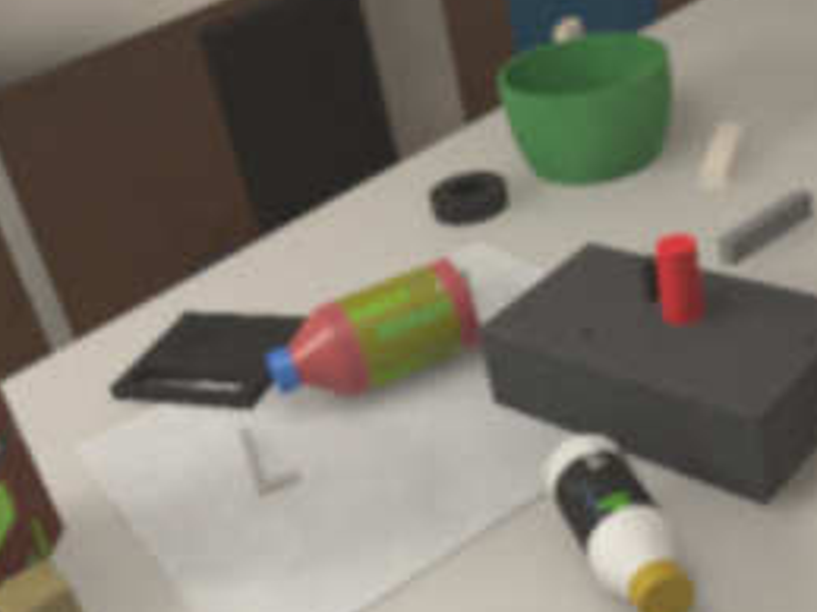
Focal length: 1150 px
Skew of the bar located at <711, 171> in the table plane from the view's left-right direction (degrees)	67°
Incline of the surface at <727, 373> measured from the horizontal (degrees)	0°
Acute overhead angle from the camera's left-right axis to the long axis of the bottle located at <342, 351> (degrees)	22°
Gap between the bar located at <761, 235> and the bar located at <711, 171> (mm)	77 mm
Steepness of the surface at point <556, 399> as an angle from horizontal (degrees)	90°
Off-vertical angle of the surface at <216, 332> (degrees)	84°
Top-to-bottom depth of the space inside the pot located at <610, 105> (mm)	87 mm
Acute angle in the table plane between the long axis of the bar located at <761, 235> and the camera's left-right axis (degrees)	36°
